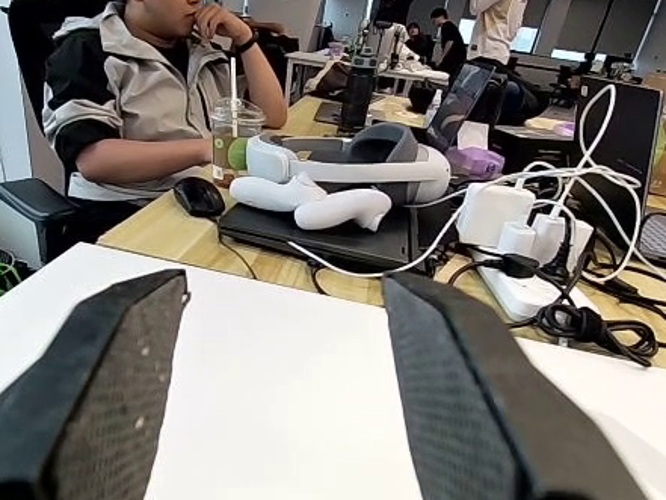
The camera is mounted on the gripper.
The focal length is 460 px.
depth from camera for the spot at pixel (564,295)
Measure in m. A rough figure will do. Close to 0.51 meters.
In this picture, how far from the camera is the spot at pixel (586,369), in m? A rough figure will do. About 0.44 meters.
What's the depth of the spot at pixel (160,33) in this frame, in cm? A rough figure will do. Its depth is about 99 centimeters.
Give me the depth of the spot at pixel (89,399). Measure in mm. It's 57 millimeters away.
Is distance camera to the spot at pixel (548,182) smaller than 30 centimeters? No.
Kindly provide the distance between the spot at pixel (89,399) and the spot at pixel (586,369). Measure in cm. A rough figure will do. Roughly 48 centimeters in a straight line.
